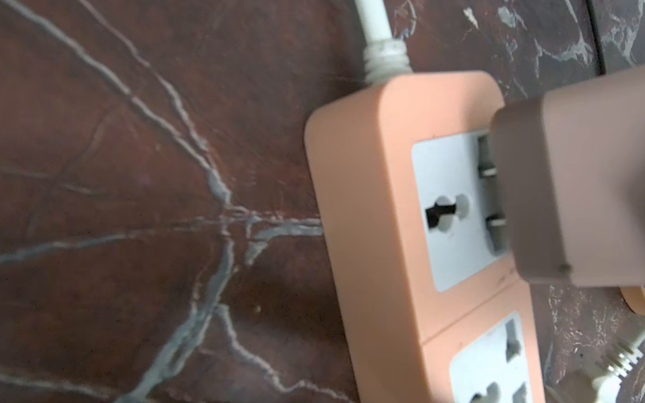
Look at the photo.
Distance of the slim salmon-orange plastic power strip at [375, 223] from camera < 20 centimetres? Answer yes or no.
yes
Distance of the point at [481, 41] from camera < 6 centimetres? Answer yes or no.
no
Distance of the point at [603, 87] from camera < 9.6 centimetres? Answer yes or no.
yes
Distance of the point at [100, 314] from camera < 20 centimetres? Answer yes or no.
yes
